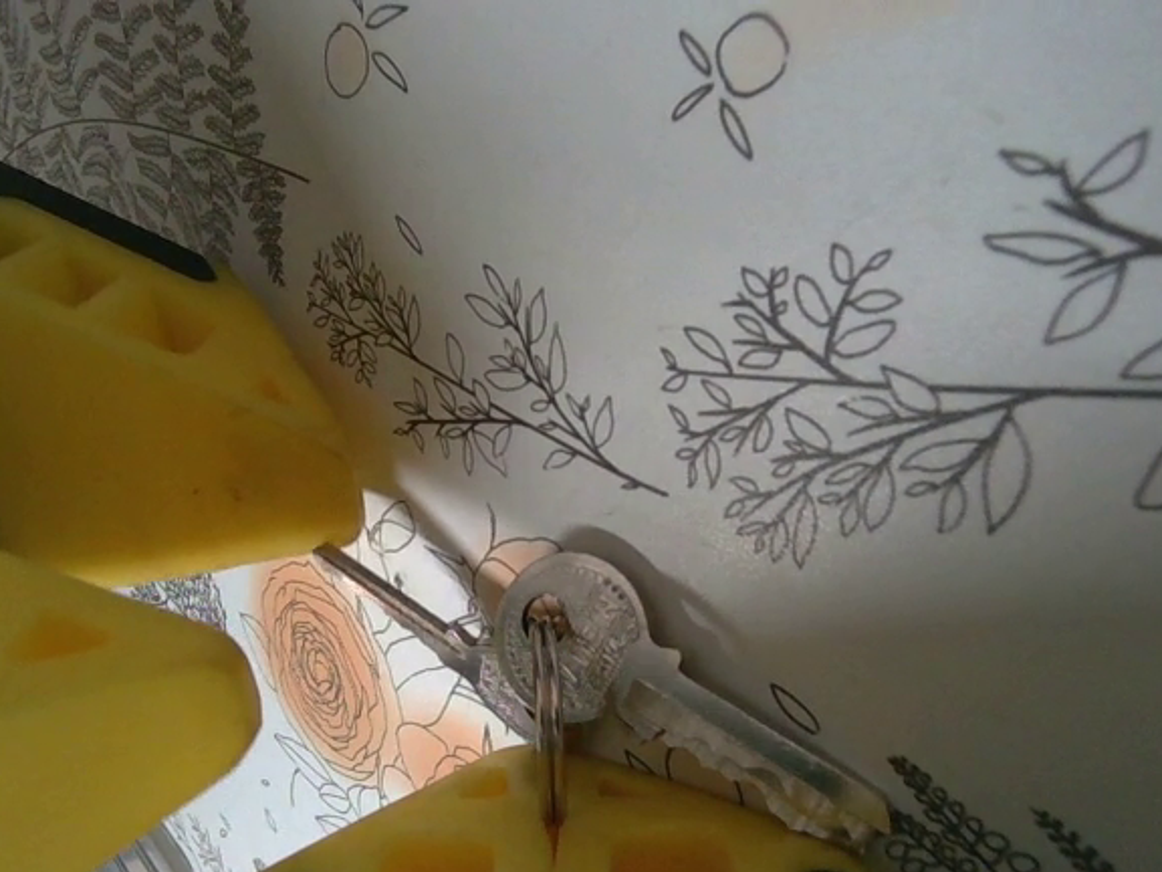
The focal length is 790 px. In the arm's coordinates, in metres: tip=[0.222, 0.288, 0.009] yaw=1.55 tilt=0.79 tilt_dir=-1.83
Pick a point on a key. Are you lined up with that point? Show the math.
Key: at (594, 630)
Where the gripper would land, going straight down: (558, 781)
Gap right in the picture ≈ 0.008 m
Gap up in the picture ≈ 0.023 m
Picture right, in the arm's axes = (cos(yaw), sin(yaw)) = (cos(1.55), sin(1.55)) = (0.021, 1.000)
Picture up, in the arm's axes = (-sin(yaw), cos(yaw)) = (-1.000, 0.021)
Move = gap right × picture right + gap up × picture up = 0.008 × (0.021, 1.000) + 0.023 × (-1.000, 0.021) = (-0.023, 0.008) m
New position = tip + move = (0.222, 0.288) + (-0.023, 0.008) = (0.199, 0.296) m
Distance to move = √((-0.023)² + 0.008²) = 0.024 m
Lined up (within 0.02 m)? 0.024 ≥ 0.02, so no
